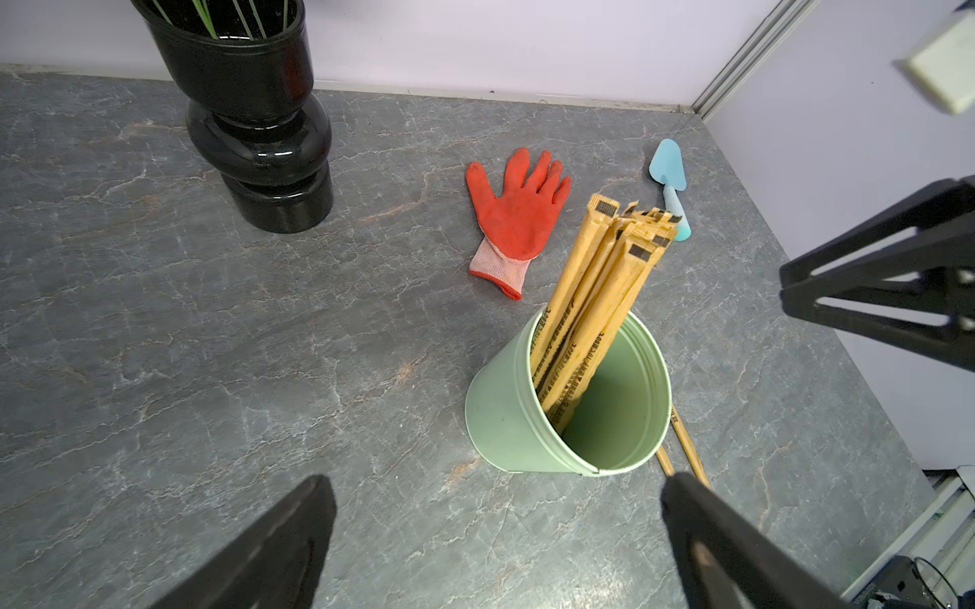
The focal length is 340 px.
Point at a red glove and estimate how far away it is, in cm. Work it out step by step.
Position in the image: (516, 218)
Edge pixels: (471, 198), (550, 234)
Size in pixels = √((550 − 471)² + (234 − 198)²) = 87 px
Actual size ≈ 10.8 cm
Distance from the camera = focal length × actual size / size in pixels = 340 × 10.8 / 87 = 42.2 cm
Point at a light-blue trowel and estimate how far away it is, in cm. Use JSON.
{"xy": [668, 163], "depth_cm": 58.4}
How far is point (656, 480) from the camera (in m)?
0.363
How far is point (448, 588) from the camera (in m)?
0.274
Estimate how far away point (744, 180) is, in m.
0.668
